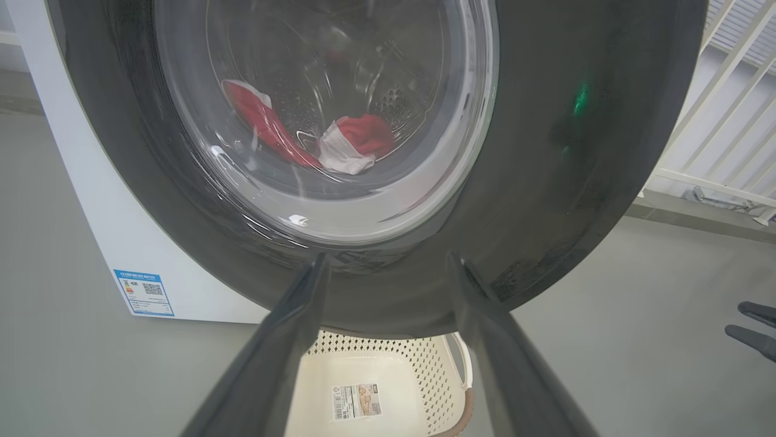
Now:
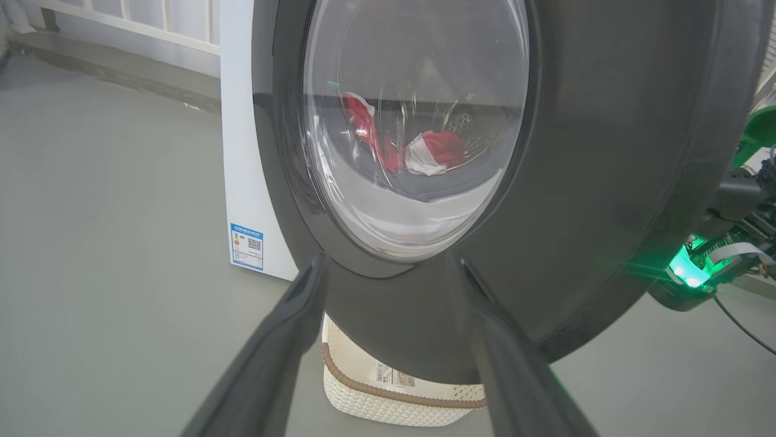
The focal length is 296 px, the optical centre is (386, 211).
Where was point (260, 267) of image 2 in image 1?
[171, 313]
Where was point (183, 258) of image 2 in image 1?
[69, 320]
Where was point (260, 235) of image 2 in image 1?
[157, 278]
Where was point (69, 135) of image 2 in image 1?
out of view
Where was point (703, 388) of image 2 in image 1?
[658, 332]
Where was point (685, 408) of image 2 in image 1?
[647, 357]
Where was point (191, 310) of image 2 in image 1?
[86, 388]
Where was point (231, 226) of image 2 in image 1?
[116, 272]
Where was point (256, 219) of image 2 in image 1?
[144, 261]
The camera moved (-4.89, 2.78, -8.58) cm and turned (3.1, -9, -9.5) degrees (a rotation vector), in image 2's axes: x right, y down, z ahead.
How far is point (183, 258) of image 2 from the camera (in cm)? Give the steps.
In image 1: (69, 320)
Lens distortion: too large to triangulate
Estimated depth ≈ 64.8 cm
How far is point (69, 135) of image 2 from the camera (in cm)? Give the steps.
In image 1: out of view, so can't triangulate
Estimated depth ≈ 90.3 cm
